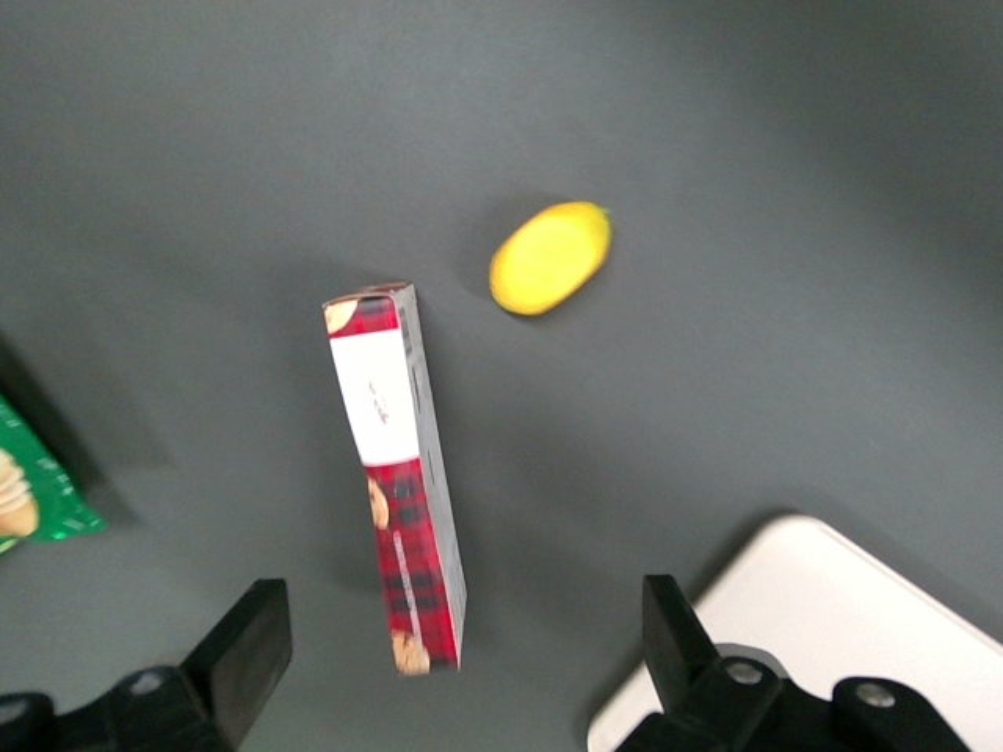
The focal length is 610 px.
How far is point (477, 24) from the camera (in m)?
0.378
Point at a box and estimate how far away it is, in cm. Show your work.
Location: (397, 472)
Opposite edges: (367, 289), (431, 669)
Span in the image = sqrt((431 - 367)^2 + (669 - 289)^2) = 385 px
True span: about 24.2 cm
Depth = focal length * true span / span in the image = 610 * 24.2 / 385 = 38.3 cm
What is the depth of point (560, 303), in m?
0.420
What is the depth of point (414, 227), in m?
0.409
